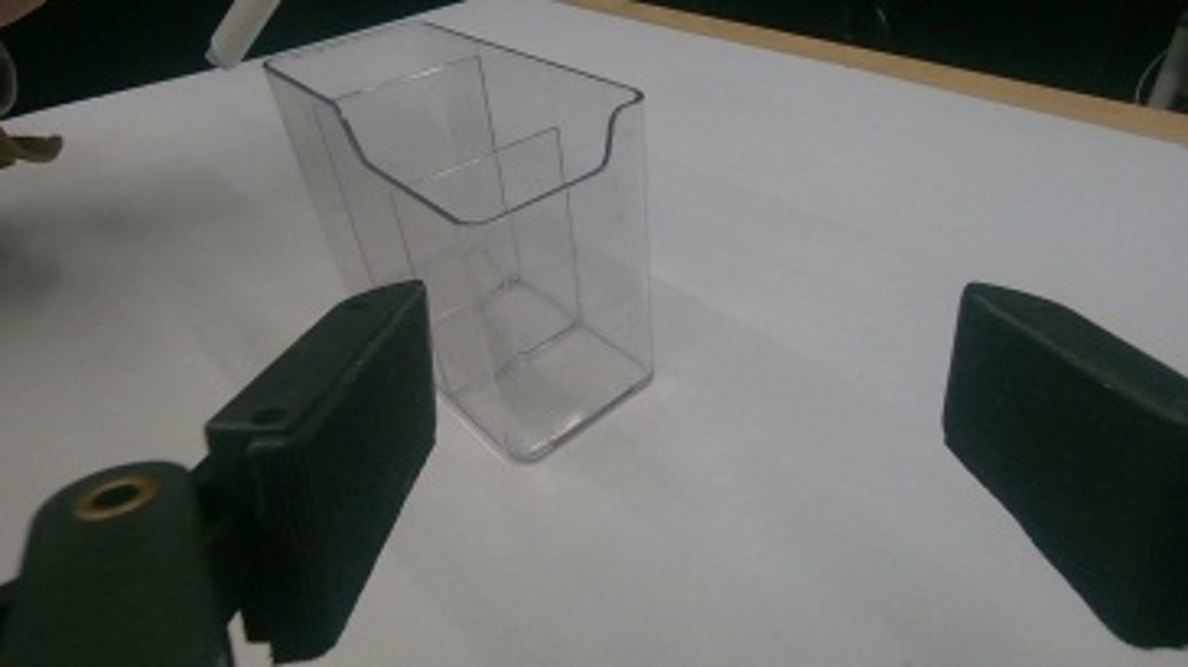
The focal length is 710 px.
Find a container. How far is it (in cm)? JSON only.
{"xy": [408, 115], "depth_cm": 24.4}
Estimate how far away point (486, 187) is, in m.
0.223
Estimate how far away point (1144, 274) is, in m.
0.275
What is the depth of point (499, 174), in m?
0.222
